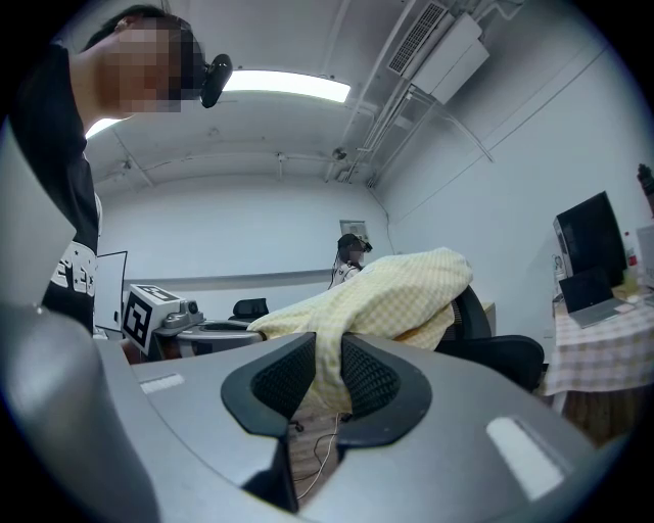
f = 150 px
Report the depth value at the surface at [244, 327].
0.19 m
whats closer to the camera the surface at [287, 142] or the surface at [450, 153]
the surface at [450, 153]
What's the 3D distance the surface at [313, 220] to the surface at [287, 142]?
1.28 m
Guess how far the surface at [228, 241] is from the lens.
1.88 m
Need depth of the surface at [313, 220] from the camera.
2.29 m
Work out how far the surface at [323, 207] is from the camera's viewpoint.
2.39 m
Find the depth of the surface at [276, 182].
2.31 m
